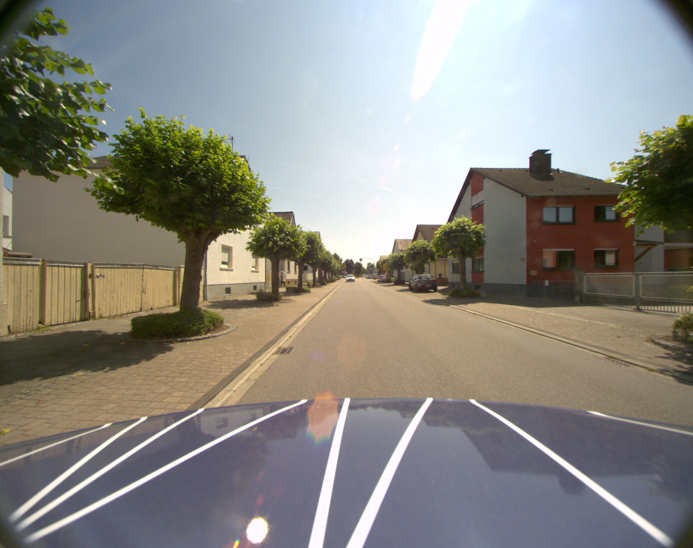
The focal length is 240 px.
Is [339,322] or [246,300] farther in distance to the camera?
[246,300]

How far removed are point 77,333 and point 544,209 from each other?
21.5 meters

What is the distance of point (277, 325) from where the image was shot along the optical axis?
26.8ft

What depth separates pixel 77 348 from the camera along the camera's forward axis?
5.15 meters

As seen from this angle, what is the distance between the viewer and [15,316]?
5509 mm

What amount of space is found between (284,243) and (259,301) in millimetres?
3432

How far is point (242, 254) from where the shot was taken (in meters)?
16.8

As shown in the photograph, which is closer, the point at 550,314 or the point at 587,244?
the point at 550,314

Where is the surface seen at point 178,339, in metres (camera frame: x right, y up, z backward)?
(-3.87, -1.44, -5.57)

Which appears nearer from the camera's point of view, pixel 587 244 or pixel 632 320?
pixel 632 320

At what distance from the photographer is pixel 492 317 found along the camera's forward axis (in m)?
9.13

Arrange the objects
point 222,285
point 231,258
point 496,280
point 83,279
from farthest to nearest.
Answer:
point 496,280, point 231,258, point 222,285, point 83,279

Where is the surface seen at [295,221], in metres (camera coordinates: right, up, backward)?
(-6.99, 7.32, -32.24)

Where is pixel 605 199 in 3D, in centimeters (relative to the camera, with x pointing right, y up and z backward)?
(1551, 464, -1462)

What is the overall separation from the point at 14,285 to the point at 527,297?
2068 cm

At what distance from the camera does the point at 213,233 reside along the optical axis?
5671 mm

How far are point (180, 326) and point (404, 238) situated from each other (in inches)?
2145

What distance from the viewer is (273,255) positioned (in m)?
13.2

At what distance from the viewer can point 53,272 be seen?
626 centimetres

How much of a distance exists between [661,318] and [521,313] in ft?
12.4

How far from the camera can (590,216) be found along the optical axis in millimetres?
14621

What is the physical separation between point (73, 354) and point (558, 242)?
20.9m

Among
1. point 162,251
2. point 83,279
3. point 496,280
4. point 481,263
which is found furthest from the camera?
point 481,263
